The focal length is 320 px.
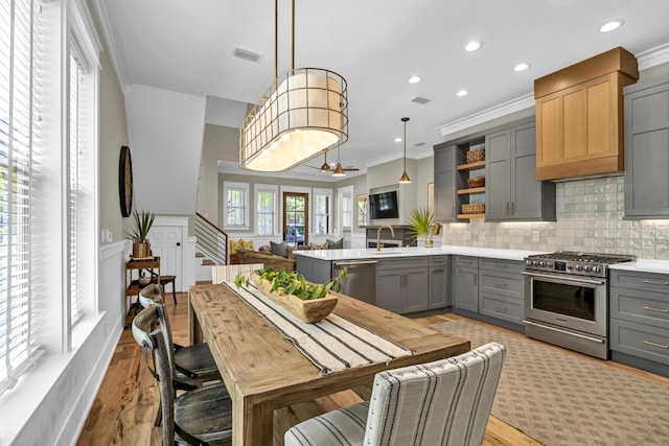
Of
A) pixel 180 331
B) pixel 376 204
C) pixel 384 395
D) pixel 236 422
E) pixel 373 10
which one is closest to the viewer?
pixel 384 395

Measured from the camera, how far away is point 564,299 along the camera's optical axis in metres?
3.19

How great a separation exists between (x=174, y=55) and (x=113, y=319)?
8.89 feet

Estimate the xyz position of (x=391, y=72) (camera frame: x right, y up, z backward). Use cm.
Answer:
(64, 168, -358)

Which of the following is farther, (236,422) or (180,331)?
(180,331)

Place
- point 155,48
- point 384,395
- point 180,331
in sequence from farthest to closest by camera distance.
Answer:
point 180,331, point 155,48, point 384,395

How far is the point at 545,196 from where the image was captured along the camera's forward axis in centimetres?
378

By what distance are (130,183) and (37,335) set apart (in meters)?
2.89

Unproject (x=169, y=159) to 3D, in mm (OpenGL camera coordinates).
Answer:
(-2418, 936, -4711)

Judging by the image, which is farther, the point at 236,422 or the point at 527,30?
the point at 527,30

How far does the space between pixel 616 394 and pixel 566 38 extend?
2959 millimetres

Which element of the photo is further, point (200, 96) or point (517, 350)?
point (200, 96)

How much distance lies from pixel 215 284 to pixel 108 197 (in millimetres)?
1428

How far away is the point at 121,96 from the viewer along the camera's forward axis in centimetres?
382

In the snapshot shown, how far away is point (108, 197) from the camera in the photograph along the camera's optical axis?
9.71 ft

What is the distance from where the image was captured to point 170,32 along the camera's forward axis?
9.30 ft

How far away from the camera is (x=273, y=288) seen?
1.73m

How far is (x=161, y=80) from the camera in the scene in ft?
12.5

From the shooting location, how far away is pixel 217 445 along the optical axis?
118cm

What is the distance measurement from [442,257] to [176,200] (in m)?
4.26

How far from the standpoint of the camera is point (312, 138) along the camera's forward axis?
75.5 inches

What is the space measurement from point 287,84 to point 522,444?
2.31m

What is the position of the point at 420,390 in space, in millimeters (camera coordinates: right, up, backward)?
(204, -396, -759)
